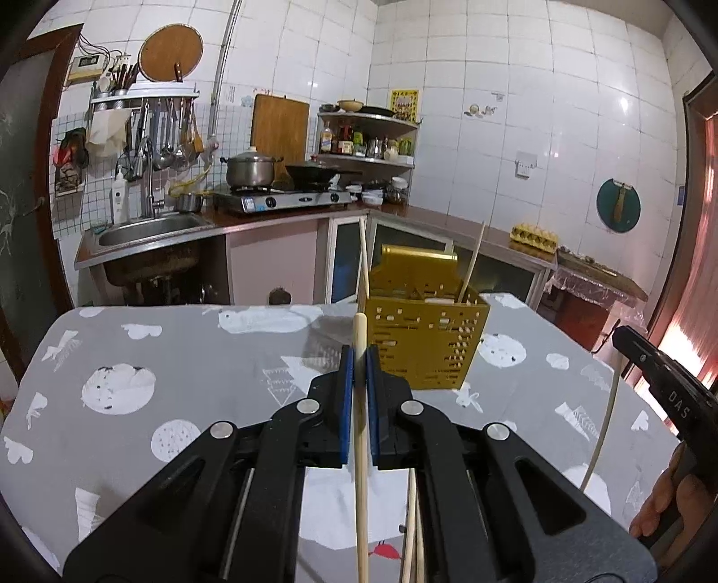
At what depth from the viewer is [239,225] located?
100.2cm

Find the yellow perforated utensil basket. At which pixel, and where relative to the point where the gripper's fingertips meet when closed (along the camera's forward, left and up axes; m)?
[426, 340], offset (0.186, -0.081, -0.030)

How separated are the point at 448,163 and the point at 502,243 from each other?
84.1 centimetres

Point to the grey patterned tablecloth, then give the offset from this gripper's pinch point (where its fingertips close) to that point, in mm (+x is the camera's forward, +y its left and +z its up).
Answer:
(179, 358), offset (189, 251, -67)

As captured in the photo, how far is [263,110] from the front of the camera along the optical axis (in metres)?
1.387

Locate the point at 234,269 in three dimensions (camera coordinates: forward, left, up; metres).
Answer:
(1.106, 0.535, 0.070)

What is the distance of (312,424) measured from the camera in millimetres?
70

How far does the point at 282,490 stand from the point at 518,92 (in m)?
2.141

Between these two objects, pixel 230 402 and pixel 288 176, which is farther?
pixel 288 176

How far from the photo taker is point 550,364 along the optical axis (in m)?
0.407

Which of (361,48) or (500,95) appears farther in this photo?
(361,48)

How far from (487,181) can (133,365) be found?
2.008m

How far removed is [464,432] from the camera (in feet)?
0.213

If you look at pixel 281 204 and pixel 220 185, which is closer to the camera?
pixel 281 204

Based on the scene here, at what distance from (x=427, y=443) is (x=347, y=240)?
158.1 centimetres

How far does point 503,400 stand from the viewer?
33.0 cm

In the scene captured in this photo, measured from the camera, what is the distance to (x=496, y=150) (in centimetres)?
155.0

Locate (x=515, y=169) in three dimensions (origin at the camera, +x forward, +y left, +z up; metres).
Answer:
(1.511, -1.042, 0.775)

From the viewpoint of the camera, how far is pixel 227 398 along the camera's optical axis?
0.933 ft
